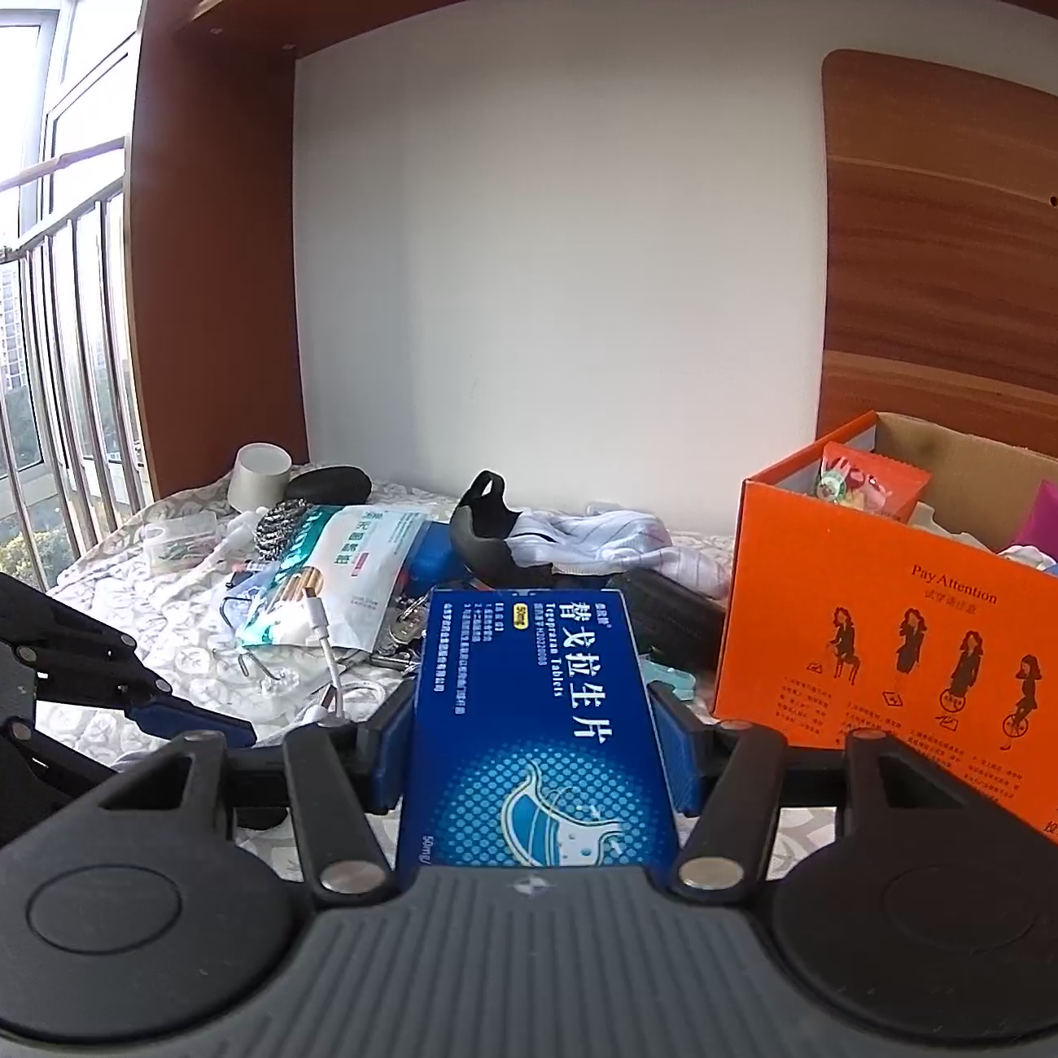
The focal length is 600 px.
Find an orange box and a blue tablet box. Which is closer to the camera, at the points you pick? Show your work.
Orange box: pixel (1040, 688), depth ~ 14.2 cm
Blue tablet box: pixel (534, 744), depth ~ 10.2 cm
Depths: 10.2 < 14.2
Closer to the camera: blue tablet box
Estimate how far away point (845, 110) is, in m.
0.29
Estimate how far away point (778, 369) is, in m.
0.40
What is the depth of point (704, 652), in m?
0.26
